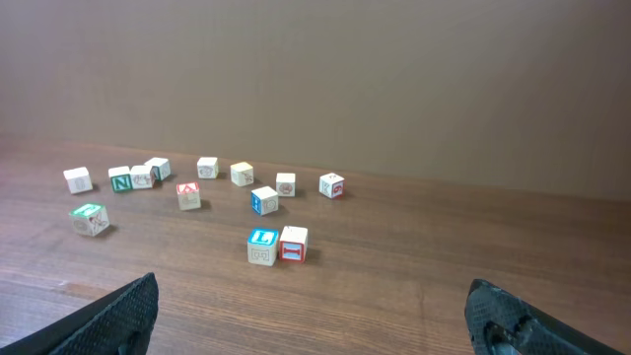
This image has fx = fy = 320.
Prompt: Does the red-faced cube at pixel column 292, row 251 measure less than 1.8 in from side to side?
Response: Yes.

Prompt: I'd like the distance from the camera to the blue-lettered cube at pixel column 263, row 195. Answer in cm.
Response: Maybe 47.0 cm.

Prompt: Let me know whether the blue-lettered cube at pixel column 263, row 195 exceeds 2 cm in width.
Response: Yes.

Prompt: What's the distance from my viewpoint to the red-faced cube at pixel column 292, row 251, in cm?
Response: The camera is 38.1 cm from the red-faced cube at pixel column 292, row 251.

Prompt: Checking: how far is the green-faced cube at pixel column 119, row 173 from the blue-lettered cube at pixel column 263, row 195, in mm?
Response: About 247 mm.

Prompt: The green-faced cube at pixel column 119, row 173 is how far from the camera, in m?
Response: Approximately 0.515 m.

